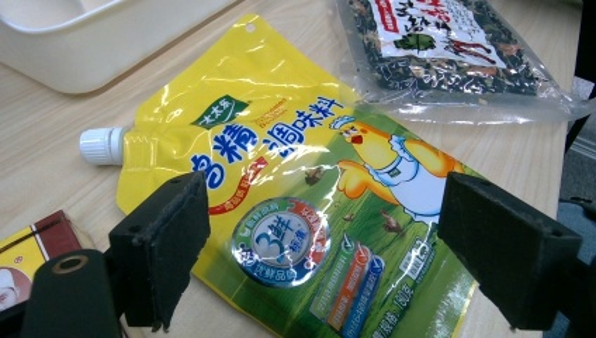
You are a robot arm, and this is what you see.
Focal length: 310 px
From the gripper camera's point of view, where exactly is the packet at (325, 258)? Please answer with x, y, z in centimetres using the axes x right, y down, z forward.
(1.2, 3.8, 12.9)
